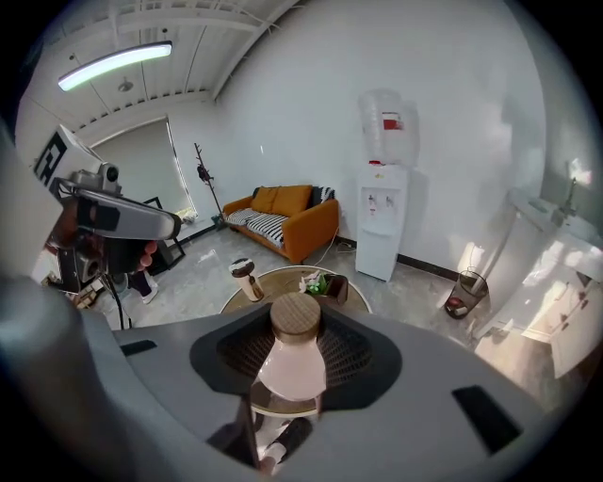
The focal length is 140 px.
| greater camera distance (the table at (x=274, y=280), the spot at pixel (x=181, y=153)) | The spot at pixel (x=181, y=153) |
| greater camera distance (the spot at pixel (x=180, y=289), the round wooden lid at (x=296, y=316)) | The spot at pixel (x=180, y=289) |
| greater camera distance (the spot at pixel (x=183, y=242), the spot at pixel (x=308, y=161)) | The spot at pixel (x=183, y=242) |
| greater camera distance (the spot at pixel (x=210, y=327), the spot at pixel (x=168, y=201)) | The spot at pixel (x=168, y=201) |
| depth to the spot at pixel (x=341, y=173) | 124 centimetres |
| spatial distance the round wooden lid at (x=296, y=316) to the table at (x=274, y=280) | 64 centimetres |
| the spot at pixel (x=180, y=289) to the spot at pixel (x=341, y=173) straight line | 217 centimetres |
